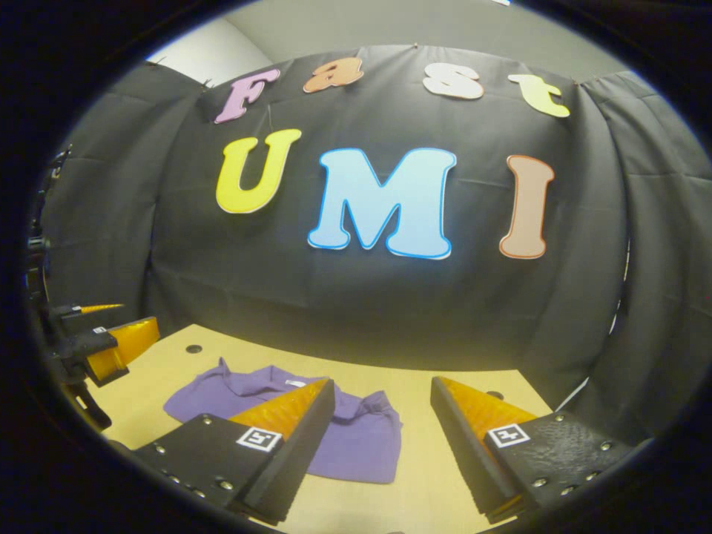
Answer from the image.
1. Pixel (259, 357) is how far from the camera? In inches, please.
23.6 inches, roughly.
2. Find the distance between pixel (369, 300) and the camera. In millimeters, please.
Close to 592 millimeters.
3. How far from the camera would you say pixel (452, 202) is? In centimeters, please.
51.2 centimeters from the camera.
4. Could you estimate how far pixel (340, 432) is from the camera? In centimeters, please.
Close to 33.6 centimeters.
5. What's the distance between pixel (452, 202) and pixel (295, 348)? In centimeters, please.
They're about 62.9 centimeters apart.
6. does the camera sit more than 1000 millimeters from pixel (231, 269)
No
